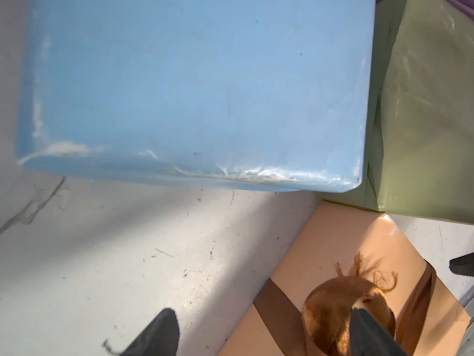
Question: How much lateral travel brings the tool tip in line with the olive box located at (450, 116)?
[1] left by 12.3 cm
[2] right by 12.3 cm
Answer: [2]

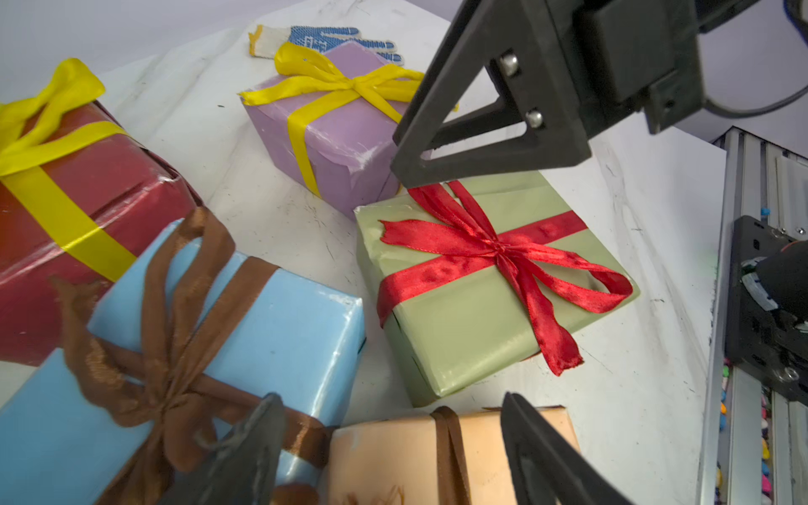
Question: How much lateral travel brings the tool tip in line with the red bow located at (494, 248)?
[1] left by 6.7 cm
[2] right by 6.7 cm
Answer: [2]

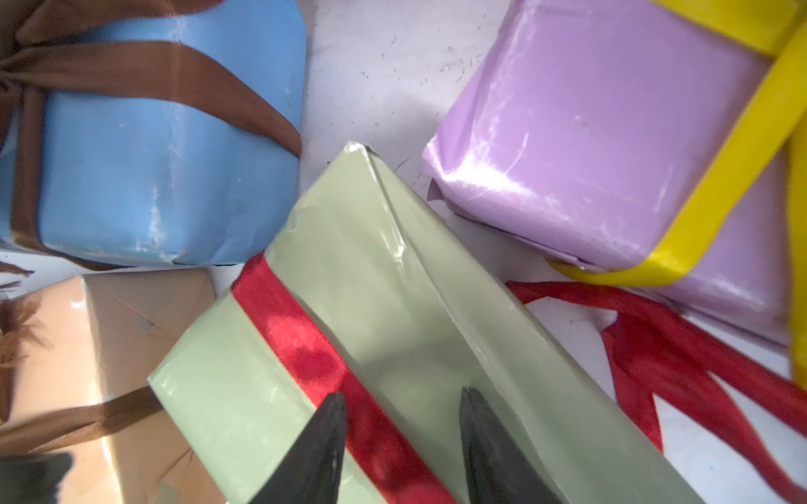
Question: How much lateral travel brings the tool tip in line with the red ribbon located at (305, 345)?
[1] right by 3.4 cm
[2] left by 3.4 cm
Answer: [2]

